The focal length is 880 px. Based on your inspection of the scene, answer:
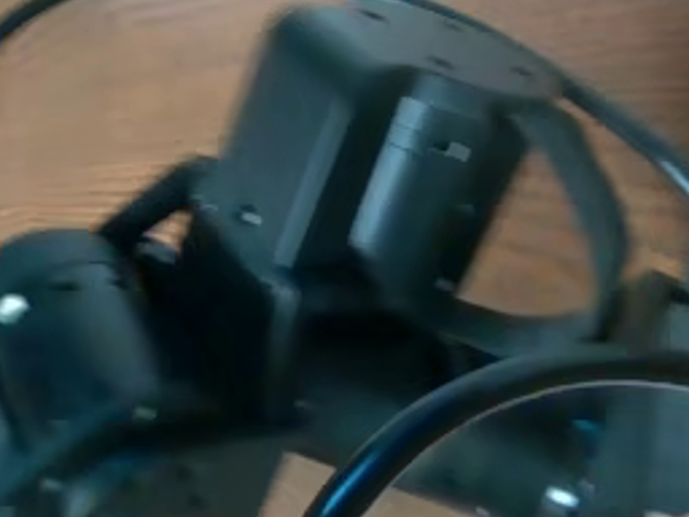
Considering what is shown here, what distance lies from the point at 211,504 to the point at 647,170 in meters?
0.279

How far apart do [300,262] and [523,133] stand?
0.186 ft

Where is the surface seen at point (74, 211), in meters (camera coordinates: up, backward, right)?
(0.042, -0.762, -0.241)

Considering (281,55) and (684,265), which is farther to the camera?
(684,265)

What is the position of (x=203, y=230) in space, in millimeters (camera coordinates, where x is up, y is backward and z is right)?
(7, -212, -35)

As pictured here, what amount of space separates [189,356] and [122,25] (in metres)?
0.611

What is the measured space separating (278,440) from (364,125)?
73 millimetres

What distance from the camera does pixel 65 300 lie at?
0.198 metres

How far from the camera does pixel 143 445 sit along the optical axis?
0.180 m

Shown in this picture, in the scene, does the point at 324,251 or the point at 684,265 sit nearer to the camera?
the point at 324,251

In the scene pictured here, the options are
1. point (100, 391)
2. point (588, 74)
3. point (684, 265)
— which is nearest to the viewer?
point (100, 391)

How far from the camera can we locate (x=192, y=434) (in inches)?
7.34

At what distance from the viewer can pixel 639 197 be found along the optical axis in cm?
40.5

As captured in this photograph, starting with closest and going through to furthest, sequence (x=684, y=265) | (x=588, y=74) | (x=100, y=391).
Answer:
(x=100, y=391)
(x=684, y=265)
(x=588, y=74)

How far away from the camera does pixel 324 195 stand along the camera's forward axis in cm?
18.9

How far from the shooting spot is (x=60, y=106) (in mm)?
806

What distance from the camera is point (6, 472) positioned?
172 mm

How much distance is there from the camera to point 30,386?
0.602 feet

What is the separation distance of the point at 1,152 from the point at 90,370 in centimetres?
77.6

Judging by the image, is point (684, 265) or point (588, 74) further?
point (588, 74)

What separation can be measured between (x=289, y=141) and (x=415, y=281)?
0.043 meters

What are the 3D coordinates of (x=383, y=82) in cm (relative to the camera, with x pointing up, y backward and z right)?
(3.5, -18.3, 0.7)

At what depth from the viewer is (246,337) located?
200mm
